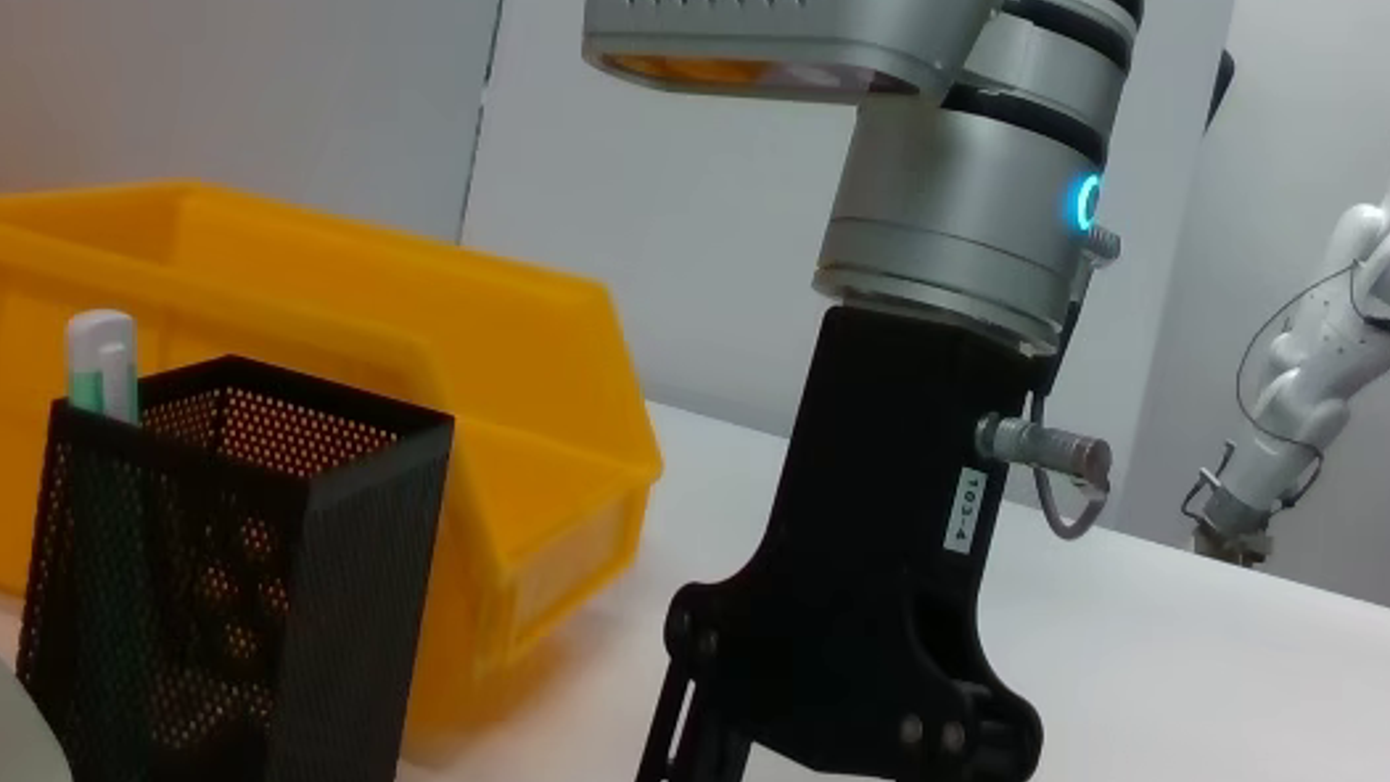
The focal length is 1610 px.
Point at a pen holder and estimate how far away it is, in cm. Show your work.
Position in the image: (236, 582)
Opposite edges: (32, 547), (422, 615)
Apparent size = sqrt((422 - 32)^2 + (615 - 547)^2) = 396 px
True size: about 9.7 cm
Depth = focal length * true size / apparent size = 1610 * 9.7 / 396 = 39.4 cm
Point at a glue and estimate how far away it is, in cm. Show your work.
Position in the image: (104, 360)
Opposite edges: (103, 310), (103, 413)
Apparent size = 413 - 310 = 103 px
True size: about 2.5 cm
Depth = focal length * true size / apparent size = 1610 * 2.5 / 103 = 39.1 cm
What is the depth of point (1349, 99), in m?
2.413
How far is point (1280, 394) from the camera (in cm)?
199.8
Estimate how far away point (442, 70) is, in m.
0.888
